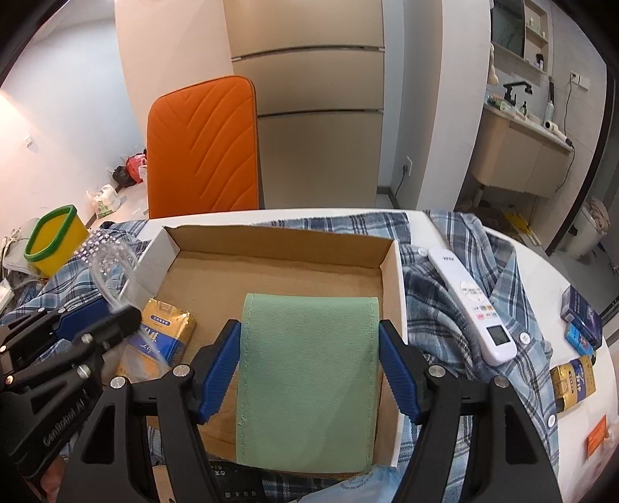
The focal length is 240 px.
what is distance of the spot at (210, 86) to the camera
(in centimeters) Approximately 34.1 centimeters
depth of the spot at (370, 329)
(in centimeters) Approximately 11.0 centimeters
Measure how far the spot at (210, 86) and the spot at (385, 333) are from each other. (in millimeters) Approximately 498 millimeters
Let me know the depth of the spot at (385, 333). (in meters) Approximately 0.101 meters
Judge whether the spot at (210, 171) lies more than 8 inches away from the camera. Yes
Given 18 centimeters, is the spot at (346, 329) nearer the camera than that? Yes
